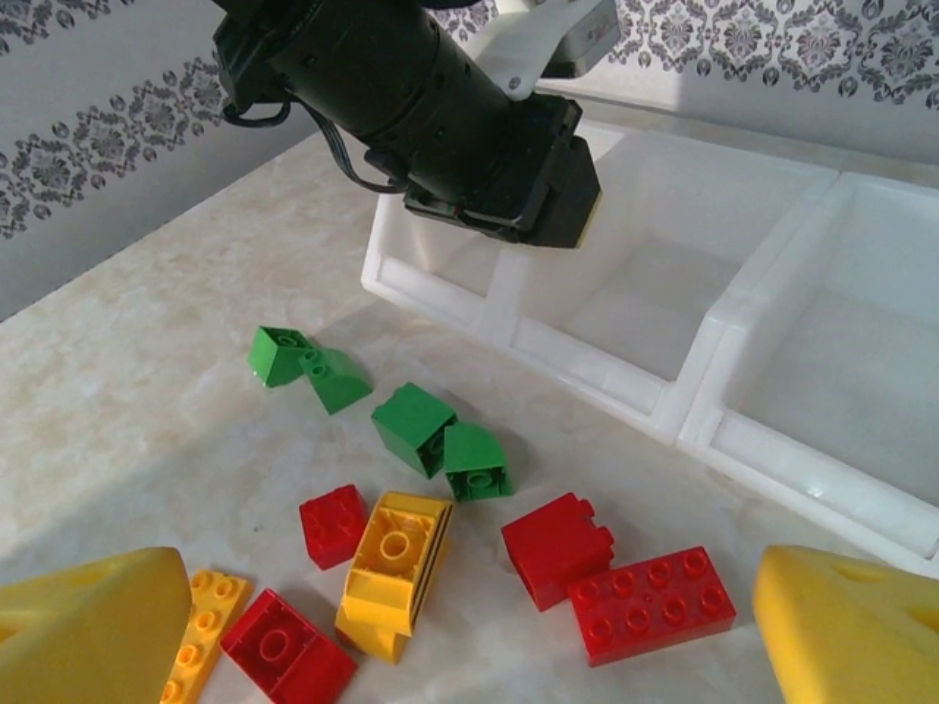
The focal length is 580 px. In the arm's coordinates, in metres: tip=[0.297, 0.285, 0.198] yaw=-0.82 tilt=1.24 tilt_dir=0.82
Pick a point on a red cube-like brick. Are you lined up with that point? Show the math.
Red cube-like brick: at (558, 546)
Spot straight below the gripper: below the image
Gap right in the image ≈ 0.009 m
Gap up in the image ≈ 0.080 m
Image right, in the arm's axes = (cos(yaw), sin(yaw)) = (cos(-0.82), sin(-0.82)) = (0.682, -0.731)
Image up, in the arm's axes = (-sin(yaw), cos(yaw)) = (0.731, 0.682)
Move = gap right × image right + gap up × image up = 0.009 × (0.682, -0.731) + 0.080 × (0.731, 0.682) = (0.065, 0.048) m
Goal = tip + move = (0.297, 0.285) + (0.065, 0.048) = (0.362, 0.333) m
Length of the move = √(0.065² + 0.048²) = 0.081 m
Lined up (within 0.02 m)? 0.081 ≥ 0.02, so no
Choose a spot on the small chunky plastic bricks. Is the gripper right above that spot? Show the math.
Small chunky plastic bricks: at (393, 555)
Spot straight below the gripper: below the image
Gap right in the image ≈ -0.064 m
Gap up in the image ≈ 0.080 m
Image right, in the arm's axes = (cos(yaw), sin(yaw)) = (cos(-0.82), sin(-0.82)) = (0.682, -0.731)
Image up, in the arm's axes = (-sin(yaw), cos(yaw)) = (0.731, 0.682)
Move = gap right × image right + gap up × image up = -0.064 × (0.682, -0.731) + 0.080 × (0.731, 0.682) = (0.015, 0.101) m
Goal = tip + move = (0.297, 0.285) + (0.015, 0.101) = (0.312, 0.386) m
Length of the move = √(0.015² + 0.101²) = 0.102 m
Lined up (within 0.02 m)? 0.102 ≥ 0.02, so no
